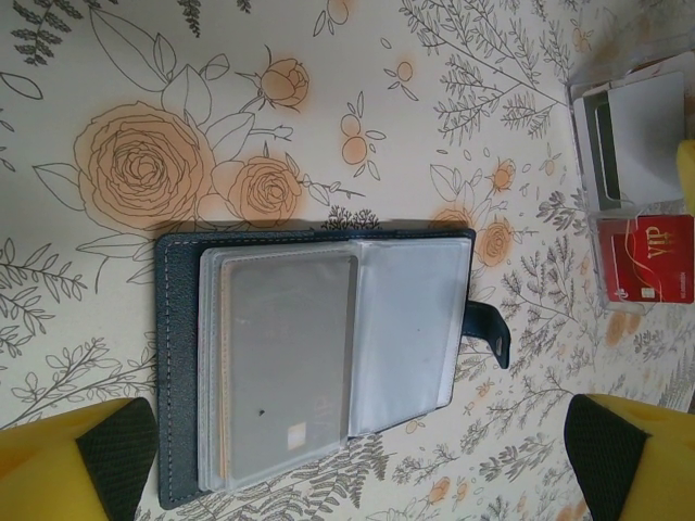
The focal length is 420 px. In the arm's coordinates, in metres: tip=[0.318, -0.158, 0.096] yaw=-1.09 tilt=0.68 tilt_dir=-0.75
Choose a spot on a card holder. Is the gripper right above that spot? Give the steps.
Card holder: pixel (178, 369)
Spot straight below the gripper: (236, 323)
Offset right in the picture ≈ -0.019 m
Offset up in the picture ≈ -0.014 m
Picture right, in the arm's axes = (cos(yaw), sin(yaw)) = (cos(-1.09), sin(-1.09)) = (0.462, -0.887)
Picture up, in the arm's axes = (-sin(yaw), cos(yaw)) = (0.887, 0.462)
Move = offset right · picture right + offset up · picture up = -0.019 · (0.462, -0.887) + (-0.014) · (0.887, 0.462) = (-0.021, 0.010) m
New position = tip + move = (0.318, -0.158) + (-0.021, 0.010) = (0.297, -0.148) m
Distance to move = √((-0.021)² + 0.010²) = 0.023 m
Lined up (within 0.02 m)? 0.023 ≥ 0.02, so no
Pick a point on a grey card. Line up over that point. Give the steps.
Grey card: pixel (288, 359)
Spot straight below the gripper: (236, 323)
Offset right in the picture ≈ 0.020 m
Offset up in the picture ≈ -0.020 m
Picture right, in the arm's axes = (cos(yaw), sin(yaw)) = (cos(-1.09), sin(-1.09)) = (0.462, -0.887)
Picture up, in the arm's axes = (-sin(yaw), cos(yaw)) = (0.887, 0.462)
Move = offset right · picture right + offset up · picture up = 0.020 · (0.462, -0.887) + (-0.020) · (0.887, 0.462) = (-0.009, -0.027) m
New position = tip + move = (0.318, -0.158) + (-0.009, -0.027) = (0.309, -0.185) m
Distance to move = √((-0.009)² + (-0.027)²) = 0.028 m
Lined up before moving (within 0.02 m)? 0.028 ≥ 0.02, so no
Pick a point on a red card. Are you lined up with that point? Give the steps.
Red card: pixel (648, 270)
Spot straight below the gripper: (236, 323)
Offset right in the picture ≈ 0.313 m
Offset up in the picture ≈ -0.031 m, ignoring height (the point only appears above the landing spot because of the viewpoint)
Picture right, in the arm's axes = (cos(yaw), sin(yaw)) = (cos(-1.09), sin(-1.09)) = (0.462, -0.887)
Picture up, in the arm's axes = (-sin(yaw), cos(yaw)) = (0.887, 0.462)
Move = offset right · picture right + offset up · picture up = 0.313 · (0.462, -0.887) + (-0.031) · (0.887, 0.462) = (0.117, -0.292) m
New position = tip + move = (0.318, -0.158) + (0.117, -0.292) = (0.435, -0.450) m
Distance to move = √(0.117² + (-0.292)²) = 0.315 m
Lined up (within 0.02 m)? 0.315 ≥ 0.02, so no
